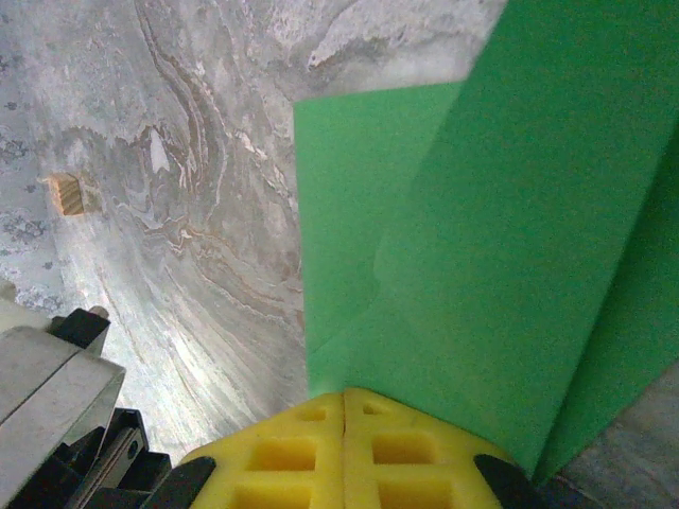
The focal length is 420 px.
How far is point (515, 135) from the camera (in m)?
0.056
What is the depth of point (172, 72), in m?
0.143
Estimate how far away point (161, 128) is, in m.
0.161
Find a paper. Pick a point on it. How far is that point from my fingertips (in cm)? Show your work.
Where the fingertips would meet: pixel (345, 411), depth ≈ 9.3 cm
Paper: pixel (488, 244), depth ≈ 6.2 cm
Ahead = object depth − fingertip depth = 6.2 − 9.3 = -3.1 cm
Right of the fingertips ≈ 2.1 cm
Down from the fingertips ≈ -3.7 cm
Total distance = √(ahead² + right² + down²) = √((-3.1)² + 2.1² + (-3.7)²) = 5.3 cm
